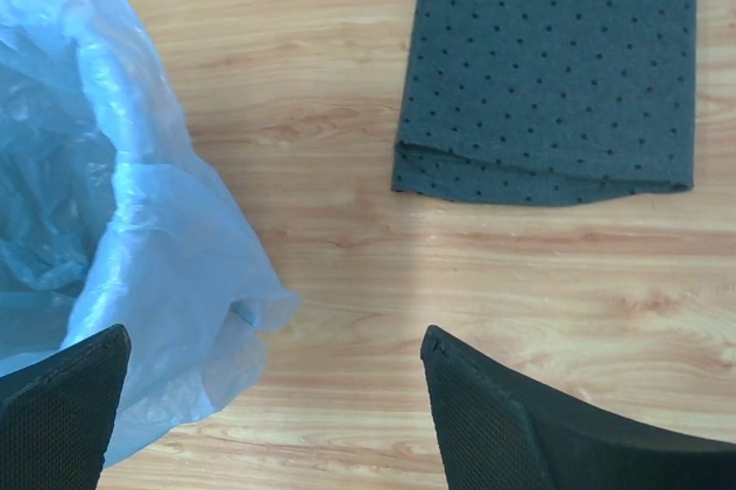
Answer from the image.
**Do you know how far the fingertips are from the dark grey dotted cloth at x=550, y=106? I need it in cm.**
Something like 37.2 centimeters.

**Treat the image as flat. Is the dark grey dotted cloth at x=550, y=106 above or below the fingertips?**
The dark grey dotted cloth at x=550, y=106 appears above the fingertips in the image.

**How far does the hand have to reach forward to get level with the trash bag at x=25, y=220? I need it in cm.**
20.3 centimeters more.

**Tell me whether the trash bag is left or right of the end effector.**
For the trash bag, it's left.

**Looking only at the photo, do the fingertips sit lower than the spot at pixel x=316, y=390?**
No.

